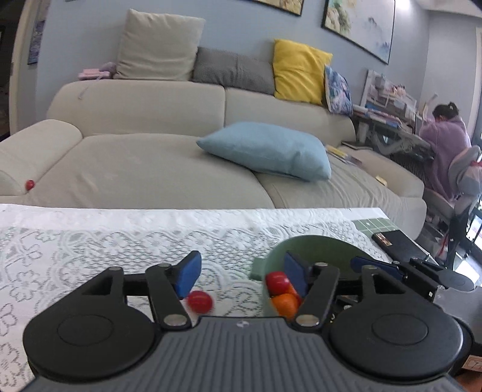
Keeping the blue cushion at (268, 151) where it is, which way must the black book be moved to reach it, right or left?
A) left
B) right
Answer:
A)
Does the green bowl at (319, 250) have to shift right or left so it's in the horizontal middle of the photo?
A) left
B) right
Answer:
A)
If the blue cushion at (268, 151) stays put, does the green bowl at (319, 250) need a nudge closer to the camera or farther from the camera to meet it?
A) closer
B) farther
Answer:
B)
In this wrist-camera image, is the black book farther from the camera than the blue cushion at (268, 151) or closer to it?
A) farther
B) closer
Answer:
B)
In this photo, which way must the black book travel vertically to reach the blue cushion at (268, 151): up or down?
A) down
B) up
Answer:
B)
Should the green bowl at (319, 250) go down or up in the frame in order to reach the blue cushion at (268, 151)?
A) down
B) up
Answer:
B)
